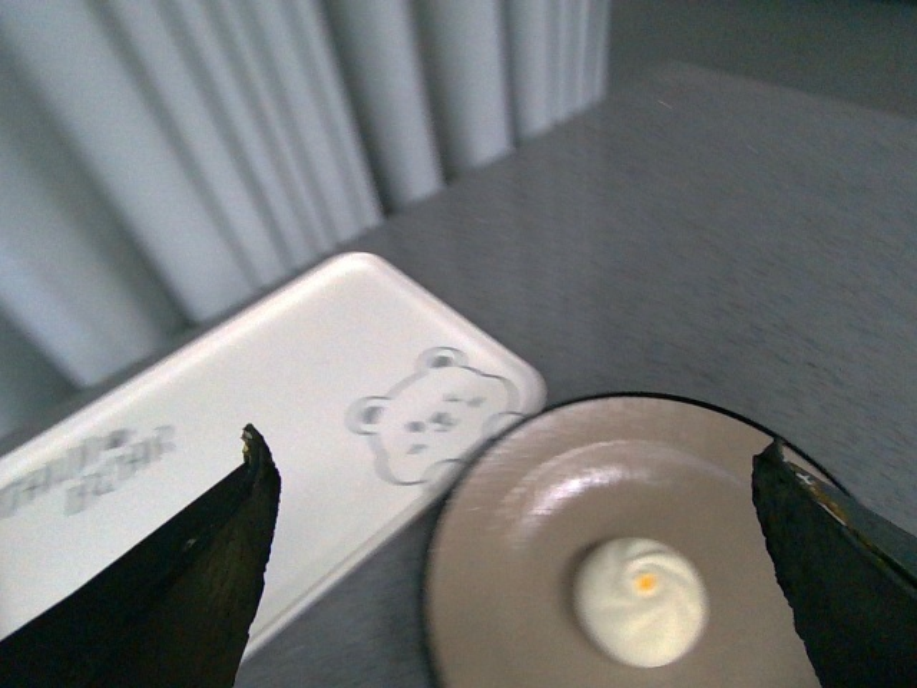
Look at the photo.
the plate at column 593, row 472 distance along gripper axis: 0.17 m.
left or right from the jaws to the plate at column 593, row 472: Right.
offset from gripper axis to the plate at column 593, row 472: Right by 0.07 m, then down by 0.15 m.
